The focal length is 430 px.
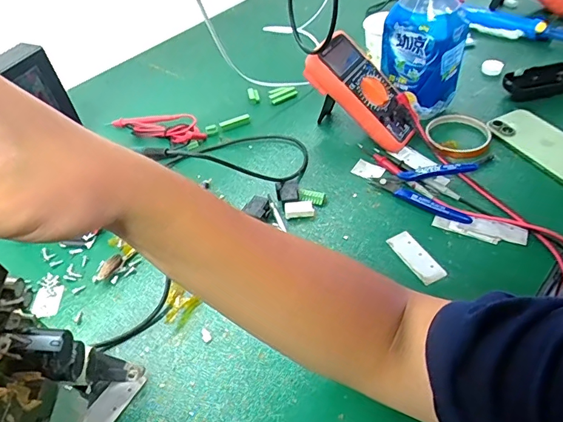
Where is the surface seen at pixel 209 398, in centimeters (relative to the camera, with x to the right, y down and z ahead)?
(-6.4, 16.7, 38.7)

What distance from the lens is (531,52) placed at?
0.77 metres

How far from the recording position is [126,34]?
55.8cm

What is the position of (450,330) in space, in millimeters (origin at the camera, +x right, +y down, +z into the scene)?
(113, 80, 291)

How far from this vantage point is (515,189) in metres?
0.53

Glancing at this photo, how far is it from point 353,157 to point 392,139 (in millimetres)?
56

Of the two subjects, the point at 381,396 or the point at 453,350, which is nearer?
the point at 453,350

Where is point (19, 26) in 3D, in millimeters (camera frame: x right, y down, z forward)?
(-343, -242, 570)

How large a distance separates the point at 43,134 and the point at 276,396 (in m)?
0.29

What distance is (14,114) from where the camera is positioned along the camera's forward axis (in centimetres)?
17.1

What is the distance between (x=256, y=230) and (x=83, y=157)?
0.11 meters

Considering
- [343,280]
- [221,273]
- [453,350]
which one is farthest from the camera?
[343,280]

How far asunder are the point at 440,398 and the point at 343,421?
11.0cm

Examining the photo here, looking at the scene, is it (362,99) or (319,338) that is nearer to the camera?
(319,338)

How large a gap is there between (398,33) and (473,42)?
0.29 metres

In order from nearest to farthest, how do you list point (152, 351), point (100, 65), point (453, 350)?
point (453, 350) < point (152, 351) < point (100, 65)

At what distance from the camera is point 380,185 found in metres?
0.54

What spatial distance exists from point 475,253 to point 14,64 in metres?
0.61

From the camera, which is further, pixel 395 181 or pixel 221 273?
pixel 395 181

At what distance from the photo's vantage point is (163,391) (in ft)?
1.29

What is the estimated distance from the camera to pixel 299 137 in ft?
2.06

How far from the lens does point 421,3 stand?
59.6cm

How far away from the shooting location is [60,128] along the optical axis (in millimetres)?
187
